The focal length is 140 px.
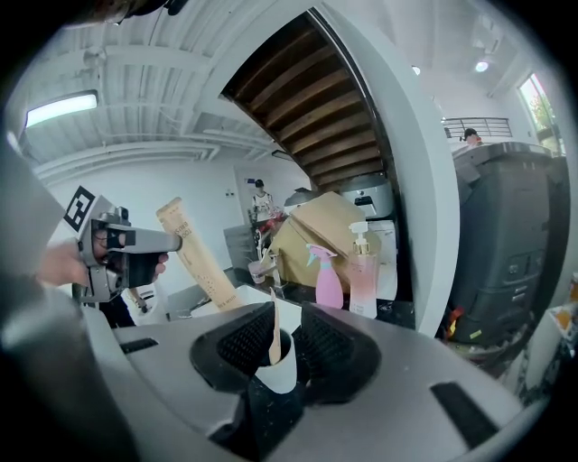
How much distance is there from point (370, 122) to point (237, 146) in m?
2.36

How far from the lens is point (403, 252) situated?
1.40 m

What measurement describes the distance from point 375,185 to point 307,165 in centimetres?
139.8

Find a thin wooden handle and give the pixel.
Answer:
[275,345]

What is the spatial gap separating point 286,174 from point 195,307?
3.74m

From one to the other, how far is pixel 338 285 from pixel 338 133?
6.345 ft

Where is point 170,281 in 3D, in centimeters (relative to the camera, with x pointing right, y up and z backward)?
(-195.9, -78.8, -173.0)

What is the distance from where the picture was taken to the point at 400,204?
1733 mm

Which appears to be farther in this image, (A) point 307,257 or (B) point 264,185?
(B) point 264,185

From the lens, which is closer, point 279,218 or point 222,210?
point 279,218

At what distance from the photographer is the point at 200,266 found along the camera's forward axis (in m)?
0.18

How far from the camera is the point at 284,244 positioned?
0.55 m

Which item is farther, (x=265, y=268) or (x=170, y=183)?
(x=170, y=183)

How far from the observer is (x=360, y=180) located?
4.033 ft

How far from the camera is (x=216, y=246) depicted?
241.1cm

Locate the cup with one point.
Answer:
(275, 374)

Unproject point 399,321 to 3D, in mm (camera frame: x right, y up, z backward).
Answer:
(280, -227, -255)

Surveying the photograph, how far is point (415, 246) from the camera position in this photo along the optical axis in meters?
0.83

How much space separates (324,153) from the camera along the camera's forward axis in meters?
1.92
